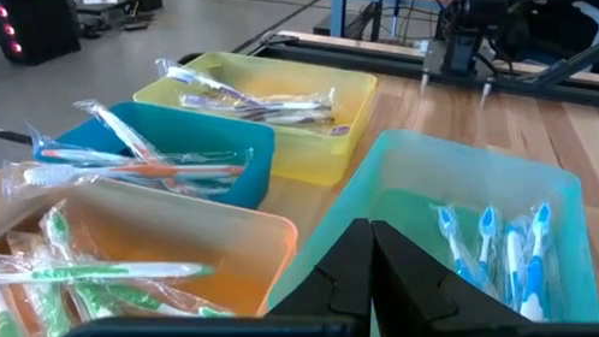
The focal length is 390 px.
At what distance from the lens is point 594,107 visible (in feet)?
2.055

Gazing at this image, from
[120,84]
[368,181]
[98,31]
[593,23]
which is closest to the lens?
[368,181]

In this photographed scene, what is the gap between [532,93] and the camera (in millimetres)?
658

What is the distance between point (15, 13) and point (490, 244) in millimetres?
3977

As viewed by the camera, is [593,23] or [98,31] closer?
[593,23]

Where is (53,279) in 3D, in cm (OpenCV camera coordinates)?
(-17.2, 7.9, 28.6)

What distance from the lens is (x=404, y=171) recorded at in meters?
0.422

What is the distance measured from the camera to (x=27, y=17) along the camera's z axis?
333.5 cm

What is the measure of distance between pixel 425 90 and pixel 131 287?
55.9 centimetres

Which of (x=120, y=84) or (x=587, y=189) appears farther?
(x=120, y=84)

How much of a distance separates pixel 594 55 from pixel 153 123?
680mm

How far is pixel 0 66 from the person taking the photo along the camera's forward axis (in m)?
3.247

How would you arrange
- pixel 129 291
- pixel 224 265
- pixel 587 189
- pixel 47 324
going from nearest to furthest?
1. pixel 47 324
2. pixel 129 291
3. pixel 224 265
4. pixel 587 189

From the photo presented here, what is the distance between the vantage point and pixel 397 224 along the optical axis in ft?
1.271

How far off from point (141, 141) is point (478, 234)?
0.344 m

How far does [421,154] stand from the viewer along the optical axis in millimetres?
406

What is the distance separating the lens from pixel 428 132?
54.7 centimetres

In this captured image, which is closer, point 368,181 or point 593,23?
point 368,181

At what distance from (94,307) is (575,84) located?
31.04 inches

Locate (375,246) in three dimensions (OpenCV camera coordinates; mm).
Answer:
(17, 18, 87)

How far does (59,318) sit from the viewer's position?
26.9 centimetres

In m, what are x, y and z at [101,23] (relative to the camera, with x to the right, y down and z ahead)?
(-1.929, -1.421, 4.007)

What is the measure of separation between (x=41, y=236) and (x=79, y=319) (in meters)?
0.108
